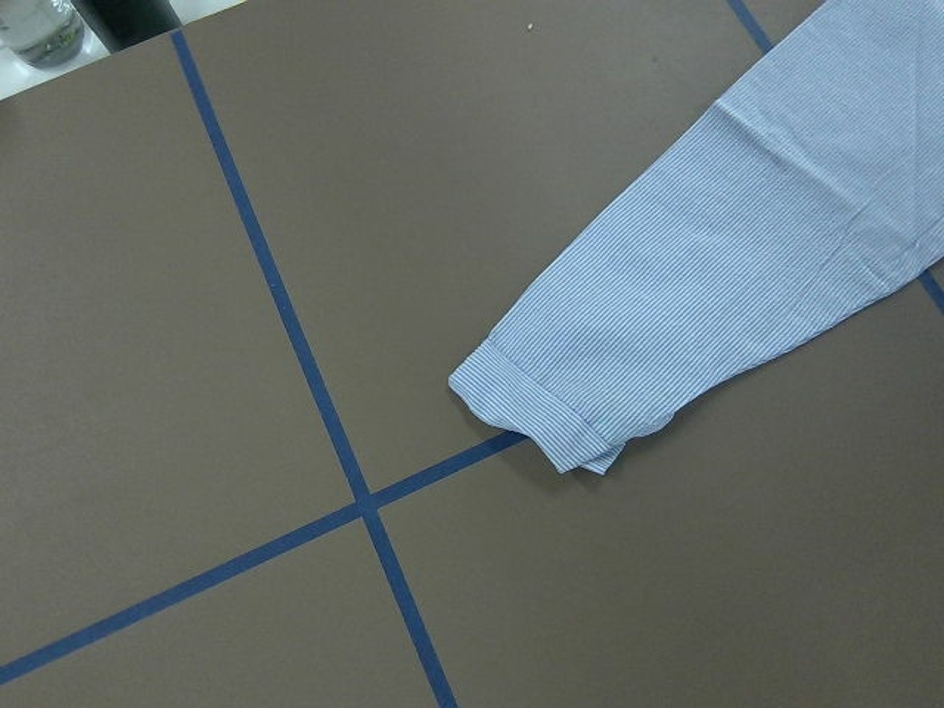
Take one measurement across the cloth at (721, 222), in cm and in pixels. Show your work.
Real size: about 16.3 cm
Edge pixels: (662, 156), (821, 333)
Size in the image = sqrt((821 - 662)^2 + (333 - 156)^2) = 238 px
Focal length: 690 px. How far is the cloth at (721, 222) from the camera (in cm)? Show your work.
Depth = focal length * real size / size in the image = 690 * 16.3 / 238 = 47.3 cm
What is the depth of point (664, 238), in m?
0.474
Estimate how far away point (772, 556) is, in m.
0.416
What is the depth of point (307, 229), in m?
0.487
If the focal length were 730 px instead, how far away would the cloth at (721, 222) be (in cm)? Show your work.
Depth = focal length * real size / size in the image = 730 * 16.3 / 238 = 50.0 cm
